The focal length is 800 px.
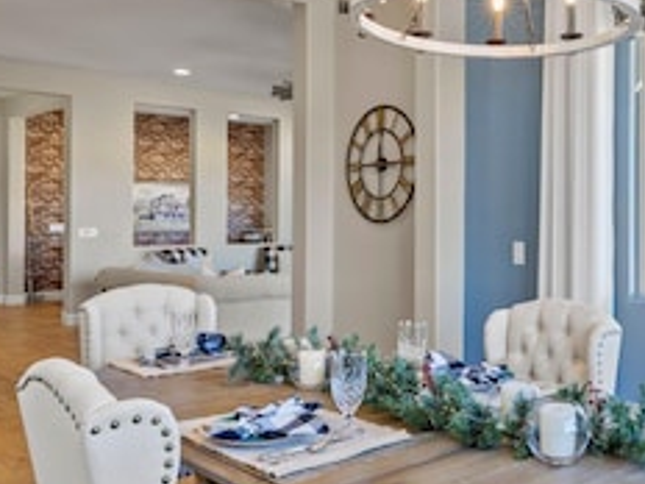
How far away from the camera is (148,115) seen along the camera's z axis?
11.7m

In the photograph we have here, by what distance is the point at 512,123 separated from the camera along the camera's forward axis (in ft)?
13.2

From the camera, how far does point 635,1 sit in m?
1.91

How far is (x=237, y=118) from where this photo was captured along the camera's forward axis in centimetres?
1162

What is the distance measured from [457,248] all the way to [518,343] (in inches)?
59.1

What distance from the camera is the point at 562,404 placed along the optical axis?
168cm

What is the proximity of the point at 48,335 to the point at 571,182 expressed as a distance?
690 cm

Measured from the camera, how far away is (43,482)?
6.06 feet

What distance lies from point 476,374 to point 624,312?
143 cm

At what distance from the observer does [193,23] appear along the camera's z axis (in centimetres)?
722

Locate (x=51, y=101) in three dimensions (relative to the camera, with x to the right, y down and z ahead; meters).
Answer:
(-2.97, -1.64, 10.58)

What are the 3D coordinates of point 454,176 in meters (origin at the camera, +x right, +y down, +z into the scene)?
(0.72, -0.35, 4.31)

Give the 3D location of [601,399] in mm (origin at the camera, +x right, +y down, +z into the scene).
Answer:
(668, 381, 1836)

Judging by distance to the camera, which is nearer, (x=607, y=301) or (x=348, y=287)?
(x=607, y=301)

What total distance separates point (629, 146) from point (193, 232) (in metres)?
8.27

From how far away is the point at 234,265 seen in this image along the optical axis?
1125cm

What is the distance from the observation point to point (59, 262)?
40.6ft

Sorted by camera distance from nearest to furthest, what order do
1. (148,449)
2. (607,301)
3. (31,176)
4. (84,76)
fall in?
(148,449), (607,301), (84,76), (31,176)

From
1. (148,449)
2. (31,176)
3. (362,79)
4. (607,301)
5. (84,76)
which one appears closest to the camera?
(148,449)

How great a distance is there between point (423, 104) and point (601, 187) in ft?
4.17

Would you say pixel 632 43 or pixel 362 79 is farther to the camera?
pixel 362 79

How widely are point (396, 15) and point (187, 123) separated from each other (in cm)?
757

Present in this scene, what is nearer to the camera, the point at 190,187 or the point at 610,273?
the point at 610,273
